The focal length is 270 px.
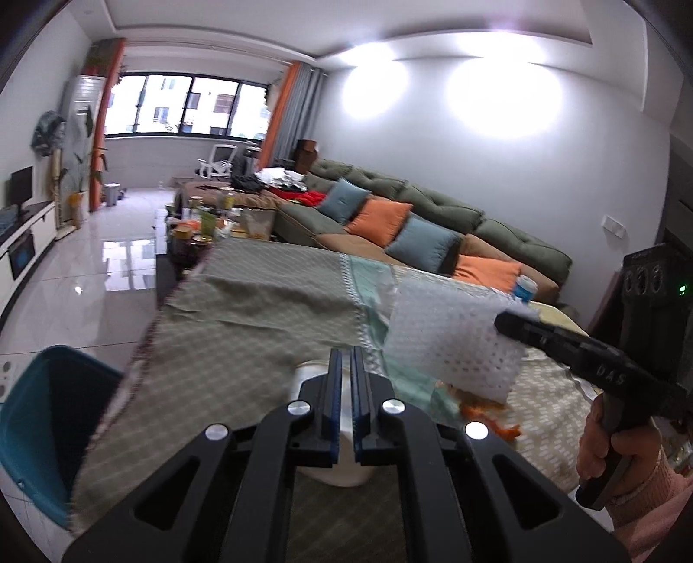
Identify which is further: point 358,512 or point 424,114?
point 424,114

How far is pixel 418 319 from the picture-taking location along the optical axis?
0.21 meters

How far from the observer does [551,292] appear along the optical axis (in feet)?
3.82

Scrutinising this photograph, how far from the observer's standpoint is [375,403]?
0.08m

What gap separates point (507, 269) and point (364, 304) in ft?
4.24

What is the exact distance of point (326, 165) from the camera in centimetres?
275.4

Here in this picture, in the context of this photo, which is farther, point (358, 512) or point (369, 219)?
point (369, 219)

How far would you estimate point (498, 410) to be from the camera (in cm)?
22.9

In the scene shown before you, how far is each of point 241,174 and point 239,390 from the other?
4.31 m

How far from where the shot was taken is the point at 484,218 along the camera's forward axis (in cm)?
165.0

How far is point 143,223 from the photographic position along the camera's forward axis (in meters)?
2.08

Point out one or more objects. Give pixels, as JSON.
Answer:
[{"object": "blue bin", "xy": [47, 415]}, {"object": "white paper cup", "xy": [342, 437]}]

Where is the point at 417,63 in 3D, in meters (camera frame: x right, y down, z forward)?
(0.722, -2.317, 1.953)

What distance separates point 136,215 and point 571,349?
3.36 m

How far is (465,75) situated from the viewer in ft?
5.29

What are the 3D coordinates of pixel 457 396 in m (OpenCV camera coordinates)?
(0.102, 0.101, 0.221)

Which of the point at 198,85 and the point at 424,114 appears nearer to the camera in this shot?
the point at 424,114

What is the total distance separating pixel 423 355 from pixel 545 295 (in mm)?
1406
